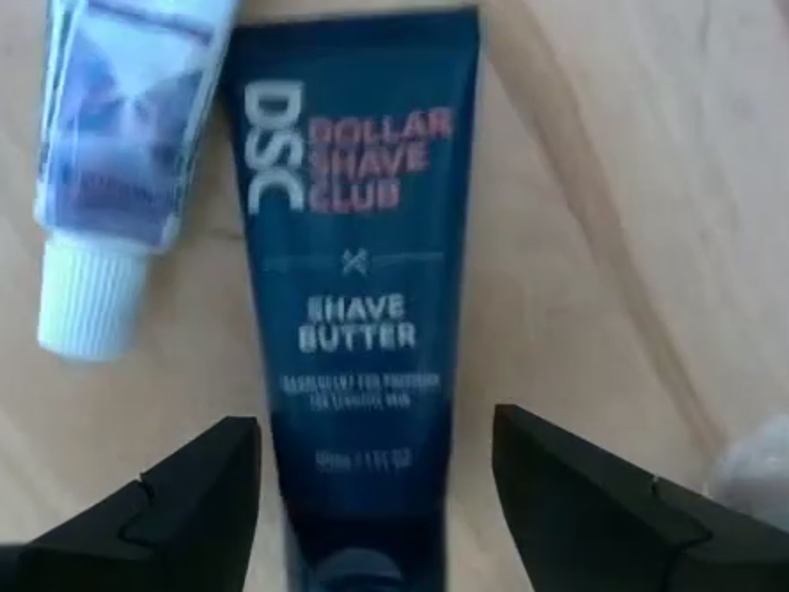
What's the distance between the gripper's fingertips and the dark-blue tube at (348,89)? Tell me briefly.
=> The gap is 6.0 cm.
